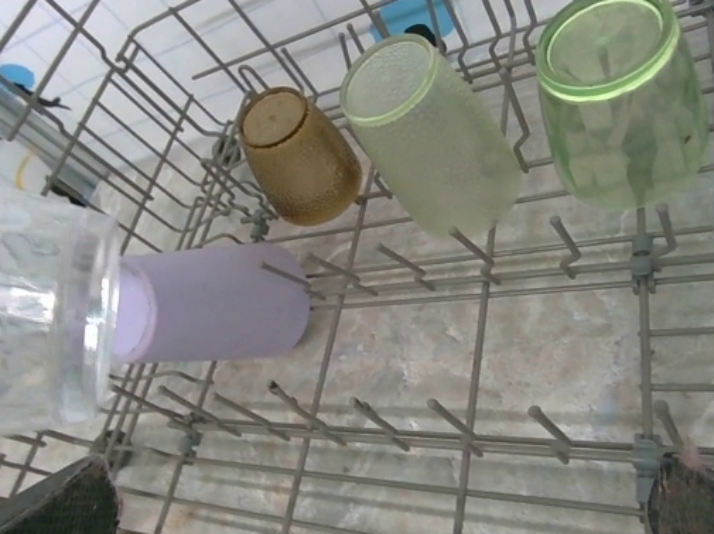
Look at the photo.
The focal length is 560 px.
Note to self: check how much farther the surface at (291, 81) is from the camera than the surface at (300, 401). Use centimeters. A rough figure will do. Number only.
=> 23
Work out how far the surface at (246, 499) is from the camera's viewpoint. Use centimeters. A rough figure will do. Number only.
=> 39
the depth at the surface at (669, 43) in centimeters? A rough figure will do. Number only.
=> 24
